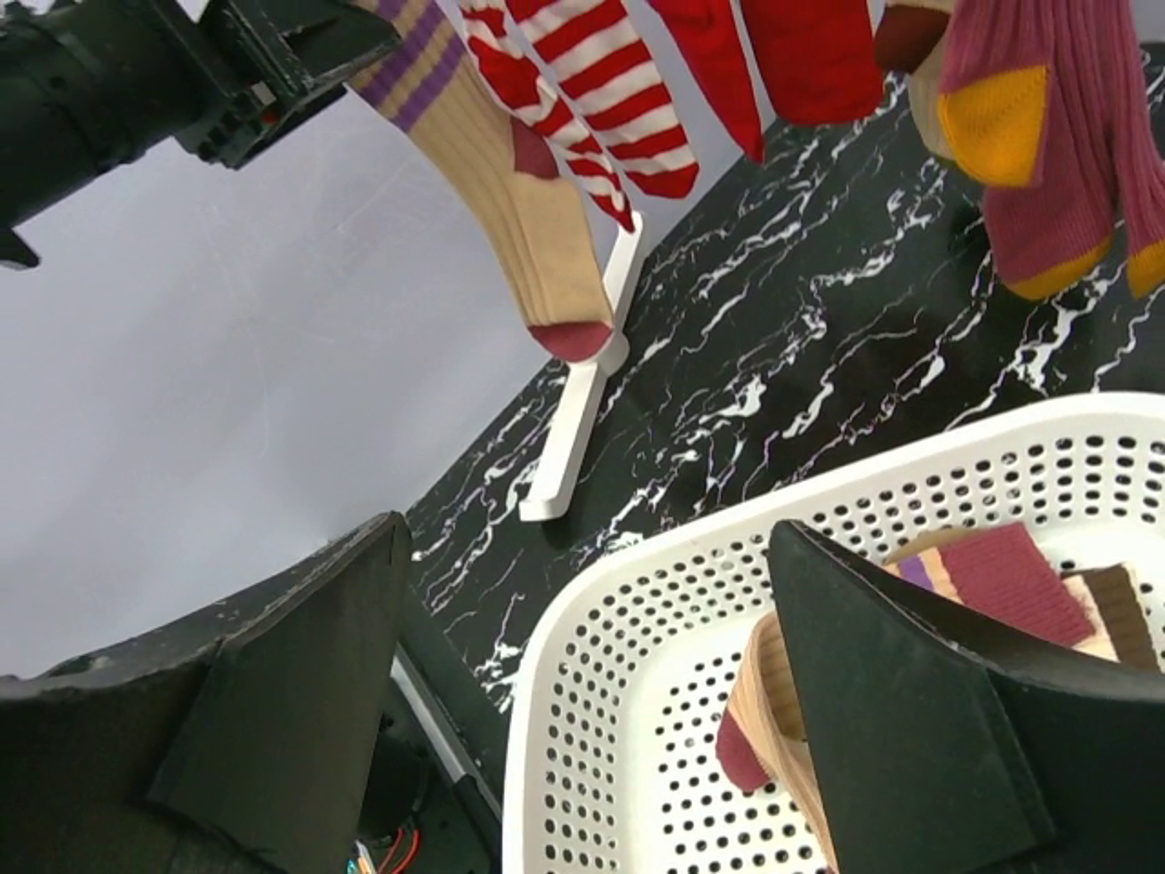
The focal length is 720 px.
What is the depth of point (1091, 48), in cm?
27.7
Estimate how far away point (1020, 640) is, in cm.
8.3
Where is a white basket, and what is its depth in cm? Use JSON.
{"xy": [616, 787], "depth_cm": 40.0}
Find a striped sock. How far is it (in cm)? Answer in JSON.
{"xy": [588, 44], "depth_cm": 43.7}
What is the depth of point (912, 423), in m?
0.457
